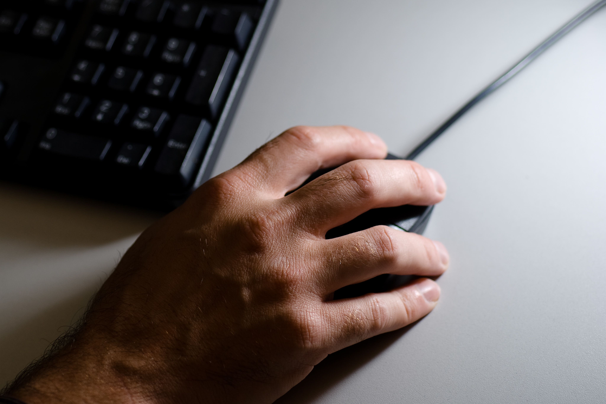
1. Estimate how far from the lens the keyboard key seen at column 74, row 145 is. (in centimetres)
26.5 cm.
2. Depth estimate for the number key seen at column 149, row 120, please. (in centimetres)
26.5 cm.
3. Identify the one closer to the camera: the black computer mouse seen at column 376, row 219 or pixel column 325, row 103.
The black computer mouse seen at column 376, row 219.
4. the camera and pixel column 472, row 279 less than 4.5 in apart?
No.
